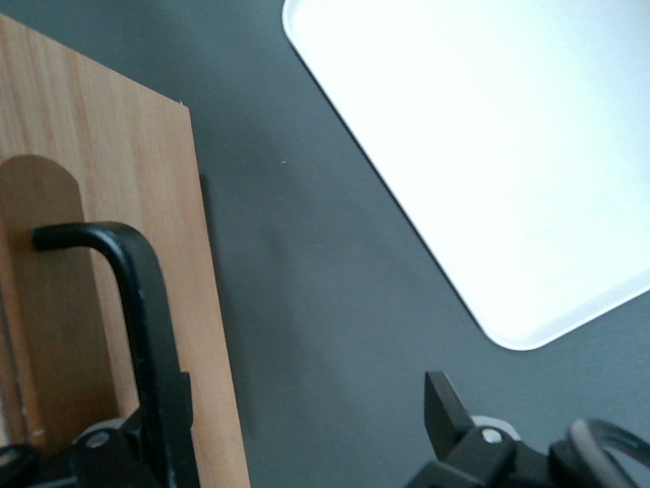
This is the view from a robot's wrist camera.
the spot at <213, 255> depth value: 400 mm
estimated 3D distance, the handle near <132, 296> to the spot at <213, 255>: 302 mm
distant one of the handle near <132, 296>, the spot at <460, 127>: the spot at <460, 127>
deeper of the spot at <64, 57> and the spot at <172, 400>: the spot at <64, 57>
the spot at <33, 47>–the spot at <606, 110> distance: 375 mm
